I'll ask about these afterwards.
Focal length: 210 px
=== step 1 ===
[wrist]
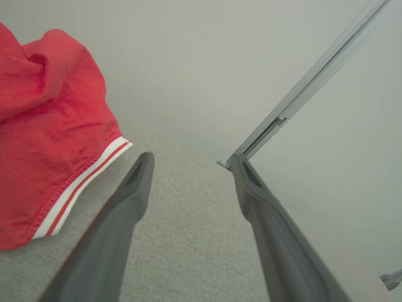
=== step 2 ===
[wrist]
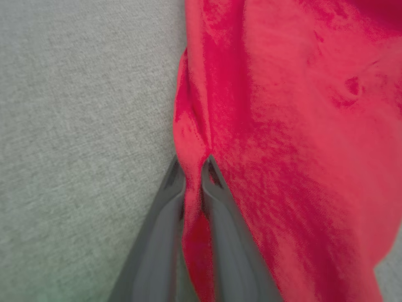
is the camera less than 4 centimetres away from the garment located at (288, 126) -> no
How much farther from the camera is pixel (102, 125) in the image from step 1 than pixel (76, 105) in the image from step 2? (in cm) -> 9.2 centimetres
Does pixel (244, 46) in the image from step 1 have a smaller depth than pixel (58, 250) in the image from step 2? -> no
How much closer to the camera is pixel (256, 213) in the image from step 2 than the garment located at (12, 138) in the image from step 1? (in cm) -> 4.0 centimetres
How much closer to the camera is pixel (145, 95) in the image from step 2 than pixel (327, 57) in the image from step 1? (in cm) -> 47.4 centimetres
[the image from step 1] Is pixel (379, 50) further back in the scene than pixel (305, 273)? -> yes
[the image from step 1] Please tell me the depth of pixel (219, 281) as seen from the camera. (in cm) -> 23.5 centimetres
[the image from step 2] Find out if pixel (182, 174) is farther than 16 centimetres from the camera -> no
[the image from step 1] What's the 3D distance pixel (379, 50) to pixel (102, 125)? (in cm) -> 75.9 centimetres
